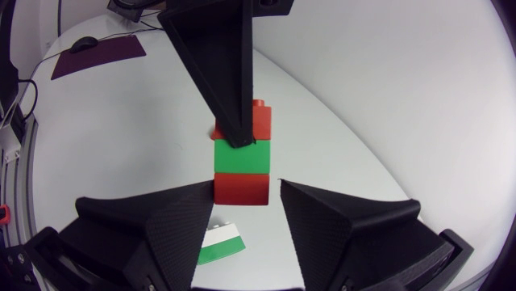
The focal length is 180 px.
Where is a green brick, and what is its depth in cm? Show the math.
Pixel: (246, 160)
Endpoints: (214, 156), (269, 156)
Span in the image = 269 - 214 = 55 px
Actual span ~ 3.1 cm
Depth = focal length * actual span / span in the image = 180 * 3.1 / 55 = 10.1 cm
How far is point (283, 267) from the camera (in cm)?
22.1
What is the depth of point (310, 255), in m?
0.07
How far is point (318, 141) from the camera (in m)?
0.47
